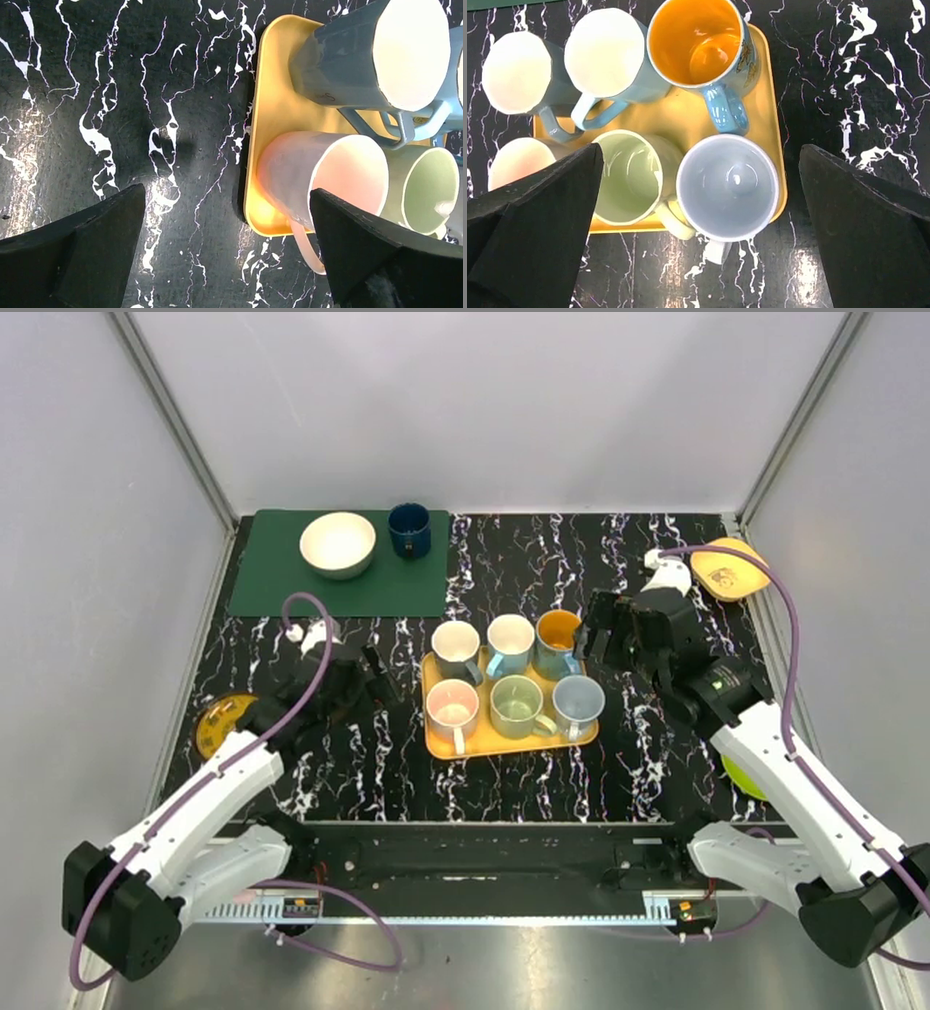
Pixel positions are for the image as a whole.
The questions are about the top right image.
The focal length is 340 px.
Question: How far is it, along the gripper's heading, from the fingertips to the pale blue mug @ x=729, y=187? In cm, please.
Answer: 8.0 cm

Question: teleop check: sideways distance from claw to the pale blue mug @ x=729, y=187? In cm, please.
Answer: right 2.8 cm

